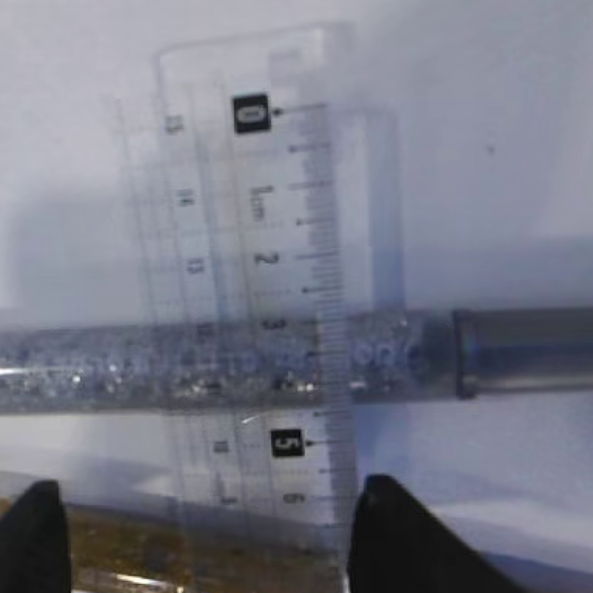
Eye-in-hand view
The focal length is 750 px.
Would pulling the gold glue near (194, 562) to the right bring it closer to the centre of the photo?
A: no
B: yes
B
If the wrist camera rolled 180 degrees about its lens axis, on which side of the gold glue near (194, 562) would the ruler near (294, 385) appear, left or right?
A: left
B: right
A
